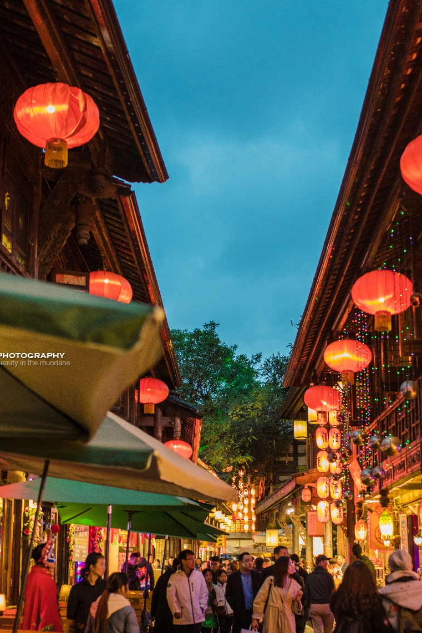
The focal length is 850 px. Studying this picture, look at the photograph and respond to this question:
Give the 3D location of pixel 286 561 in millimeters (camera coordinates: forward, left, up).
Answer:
(11455, -1048, -3388)

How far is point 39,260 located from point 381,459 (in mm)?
14684

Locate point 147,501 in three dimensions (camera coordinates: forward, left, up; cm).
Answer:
(872, 66, -192)

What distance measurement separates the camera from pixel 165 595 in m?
13.1

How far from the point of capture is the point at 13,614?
1305 centimetres

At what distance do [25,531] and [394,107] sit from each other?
30.1 ft

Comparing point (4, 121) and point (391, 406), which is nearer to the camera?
point (4, 121)

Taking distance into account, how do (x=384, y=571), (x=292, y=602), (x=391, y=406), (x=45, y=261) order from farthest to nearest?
(x=384, y=571), (x=391, y=406), (x=45, y=261), (x=292, y=602)

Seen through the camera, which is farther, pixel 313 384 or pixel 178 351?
pixel 178 351

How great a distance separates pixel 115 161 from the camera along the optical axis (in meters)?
13.7

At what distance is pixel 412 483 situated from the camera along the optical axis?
878 inches

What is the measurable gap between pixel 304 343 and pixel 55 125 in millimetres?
17195

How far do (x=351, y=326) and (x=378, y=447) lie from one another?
4864 millimetres

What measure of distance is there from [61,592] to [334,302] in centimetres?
1013

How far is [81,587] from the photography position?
9.24m

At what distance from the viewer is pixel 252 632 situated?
1282 cm

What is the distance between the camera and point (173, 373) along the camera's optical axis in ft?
87.3

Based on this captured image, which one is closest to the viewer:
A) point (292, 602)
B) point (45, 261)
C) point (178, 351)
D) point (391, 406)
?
point (292, 602)

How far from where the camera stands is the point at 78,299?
8.90 ft

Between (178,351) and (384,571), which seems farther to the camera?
(178,351)

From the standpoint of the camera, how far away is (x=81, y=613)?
9.21m

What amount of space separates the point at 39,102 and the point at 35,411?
6015 millimetres

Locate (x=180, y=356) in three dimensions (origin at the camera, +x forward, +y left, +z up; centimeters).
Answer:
(5792, 208, -276)
